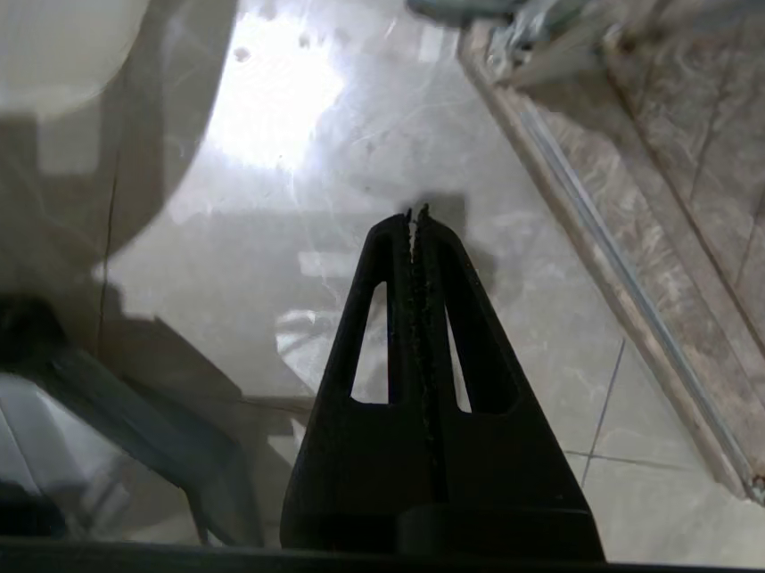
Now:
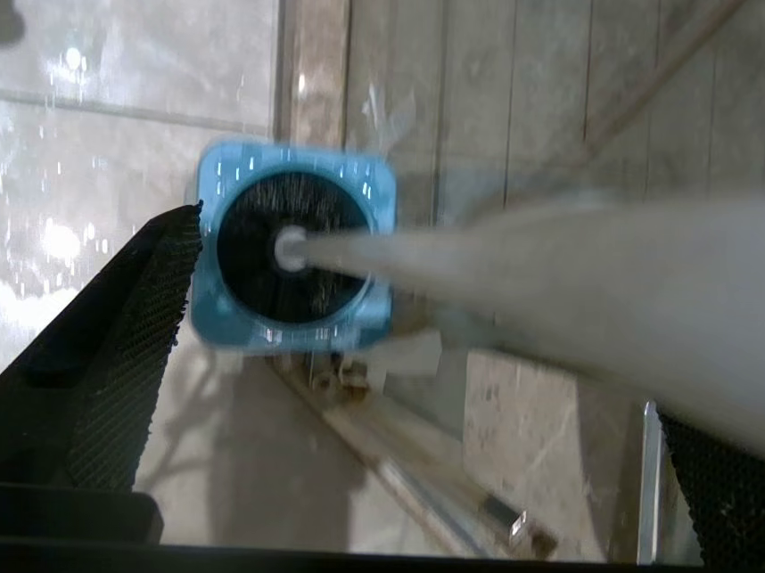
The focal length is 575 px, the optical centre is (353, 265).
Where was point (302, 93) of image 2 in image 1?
out of view
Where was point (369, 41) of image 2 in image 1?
out of view
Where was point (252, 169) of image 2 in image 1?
out of view
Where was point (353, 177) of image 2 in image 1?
out of view
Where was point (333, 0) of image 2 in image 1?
out of view
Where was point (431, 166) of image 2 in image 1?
out of view
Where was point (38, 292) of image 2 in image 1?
out of view
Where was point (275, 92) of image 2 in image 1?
out of view
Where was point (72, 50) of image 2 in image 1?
out of view
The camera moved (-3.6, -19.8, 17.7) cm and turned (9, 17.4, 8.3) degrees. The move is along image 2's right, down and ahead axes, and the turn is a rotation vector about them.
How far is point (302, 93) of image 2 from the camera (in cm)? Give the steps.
In image 1: out of view, so can't triangulate
Depth by eye ≈ 41.9 cm
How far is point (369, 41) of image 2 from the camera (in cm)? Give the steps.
In image 1: out of view, so can't triangulate
Depth by eye ≈ 42.8 cm
